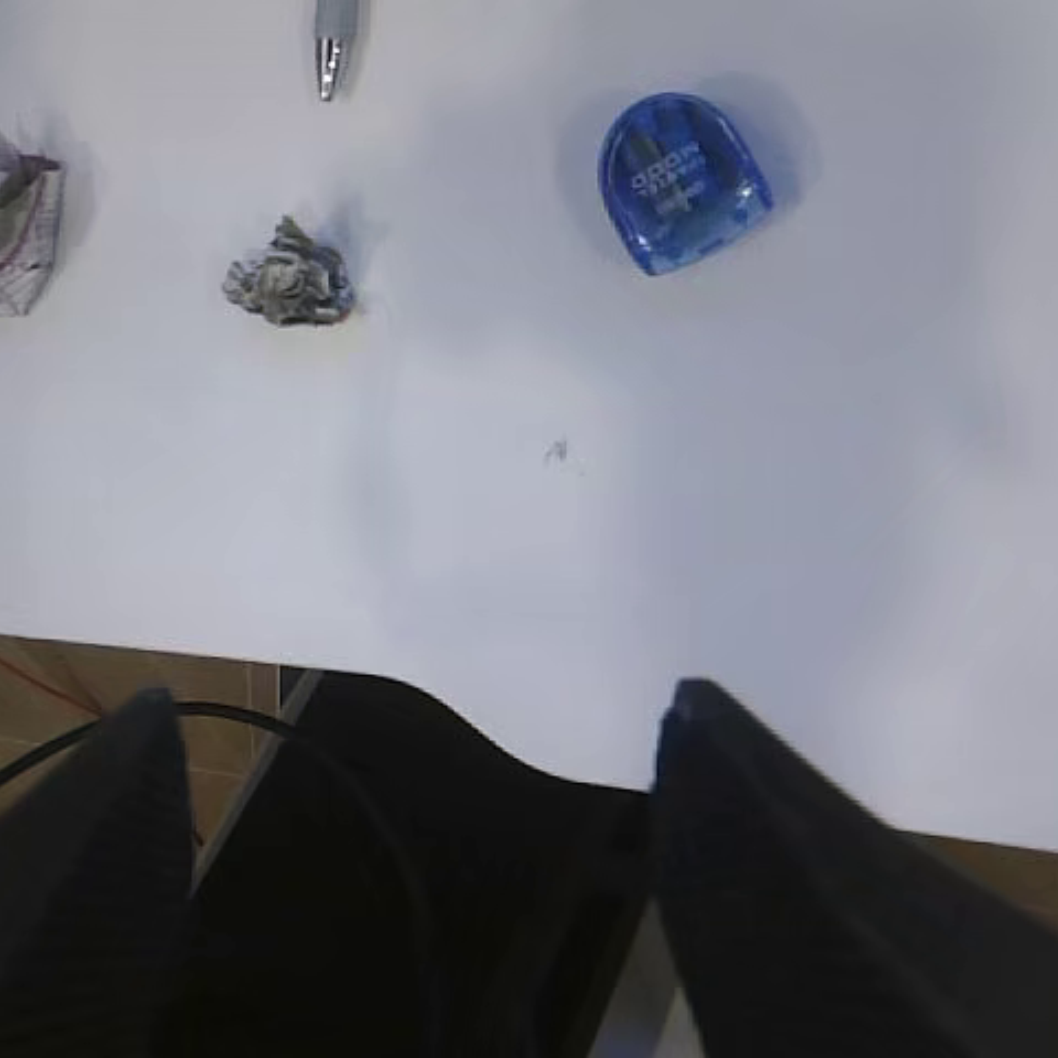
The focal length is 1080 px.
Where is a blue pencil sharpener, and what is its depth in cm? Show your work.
Position in the image: (686, 188)
Edge pixels: (639, 102), (713, 250)
Size in the image = √((713 - 639)² + (250 - 102)²) = 165 px
Actual size ≈ 4.1 cm
Distance from the camera = focal length × actual size / size in the image = 1080 × 4.1 / 165 = 26.8 cm
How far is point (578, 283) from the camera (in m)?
0.296
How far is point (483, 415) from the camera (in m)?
0.312
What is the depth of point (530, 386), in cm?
30.6
